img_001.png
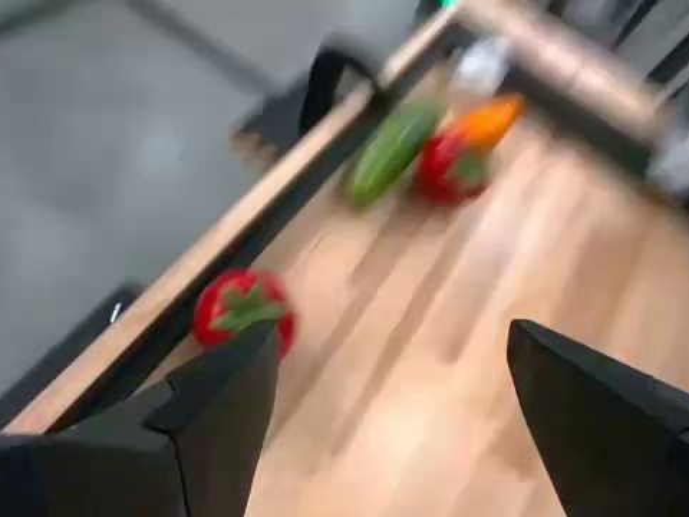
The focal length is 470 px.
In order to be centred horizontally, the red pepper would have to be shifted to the left.
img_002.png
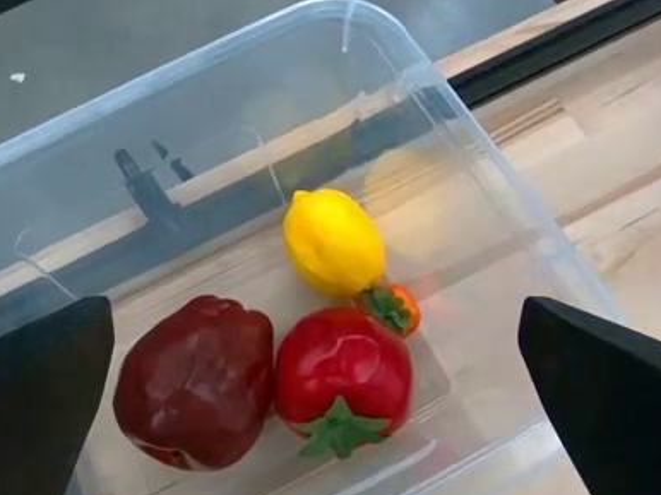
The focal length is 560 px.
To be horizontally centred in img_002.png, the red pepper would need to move right.
